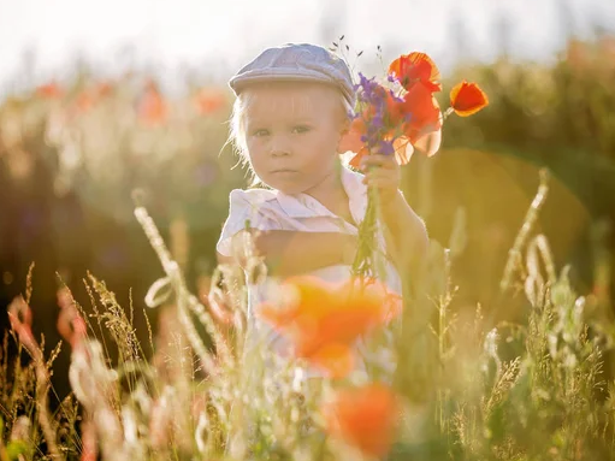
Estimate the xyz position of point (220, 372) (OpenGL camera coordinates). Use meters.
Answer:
(-0.18, -0.29, -1.88)

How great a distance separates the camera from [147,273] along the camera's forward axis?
18.1ft

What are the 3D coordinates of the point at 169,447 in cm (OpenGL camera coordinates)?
(-35, -54, -233)

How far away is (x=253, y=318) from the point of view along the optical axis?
8.96 feet

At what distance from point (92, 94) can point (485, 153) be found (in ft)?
10.1

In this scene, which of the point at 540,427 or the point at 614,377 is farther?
the point at 614,377

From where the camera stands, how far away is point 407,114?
6.44ft

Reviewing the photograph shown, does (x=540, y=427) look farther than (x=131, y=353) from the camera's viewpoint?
No

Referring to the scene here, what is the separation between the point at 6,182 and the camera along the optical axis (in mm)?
5693

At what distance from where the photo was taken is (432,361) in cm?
163

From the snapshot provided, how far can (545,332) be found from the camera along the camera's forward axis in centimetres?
203

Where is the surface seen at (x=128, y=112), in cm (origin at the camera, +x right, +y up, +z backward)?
(-155, 102, -803)

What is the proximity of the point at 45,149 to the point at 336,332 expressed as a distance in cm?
525

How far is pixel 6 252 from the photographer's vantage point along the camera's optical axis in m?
5.39

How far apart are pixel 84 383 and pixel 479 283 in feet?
12.5

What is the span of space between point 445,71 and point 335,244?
6.06m

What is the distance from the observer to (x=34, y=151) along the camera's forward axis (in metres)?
6.13

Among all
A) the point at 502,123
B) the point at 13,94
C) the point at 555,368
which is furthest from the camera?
the point at 13,94

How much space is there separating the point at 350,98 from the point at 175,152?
14.0 feet

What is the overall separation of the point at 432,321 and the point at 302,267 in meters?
0.42

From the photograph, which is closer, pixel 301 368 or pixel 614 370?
pixel 301 368

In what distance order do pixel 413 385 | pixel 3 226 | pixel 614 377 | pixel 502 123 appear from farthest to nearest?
pixel 502 123, pixel 3 226, pixel 614 377, pixel 413 385

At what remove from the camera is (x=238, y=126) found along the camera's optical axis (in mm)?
2856
